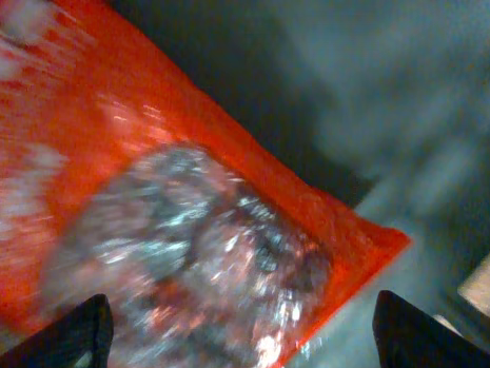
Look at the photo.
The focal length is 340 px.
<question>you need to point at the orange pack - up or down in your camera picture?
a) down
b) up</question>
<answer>b</answer>
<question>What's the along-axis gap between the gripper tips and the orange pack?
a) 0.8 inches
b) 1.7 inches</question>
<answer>b</answer>
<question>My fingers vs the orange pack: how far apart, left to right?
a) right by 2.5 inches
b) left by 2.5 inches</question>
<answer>b</answer>
